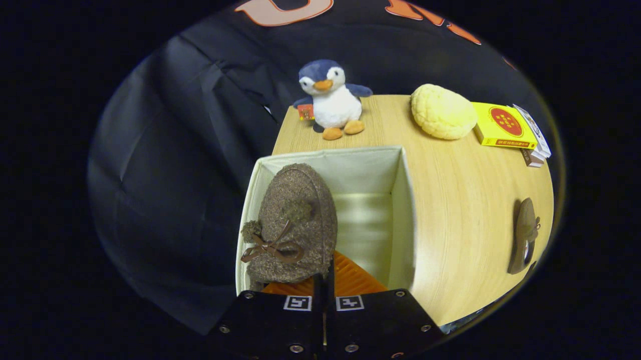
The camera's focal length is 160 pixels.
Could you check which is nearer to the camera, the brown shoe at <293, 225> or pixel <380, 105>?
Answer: the brown shoe at <293, 225>
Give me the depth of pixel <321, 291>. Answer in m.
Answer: 0.077 meters
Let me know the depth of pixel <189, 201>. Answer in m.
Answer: 0.447 meters
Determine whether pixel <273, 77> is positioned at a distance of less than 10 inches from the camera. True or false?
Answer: false
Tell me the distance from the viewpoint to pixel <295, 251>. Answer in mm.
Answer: 103 millimeters
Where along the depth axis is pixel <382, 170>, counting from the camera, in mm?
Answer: 208 millimeters
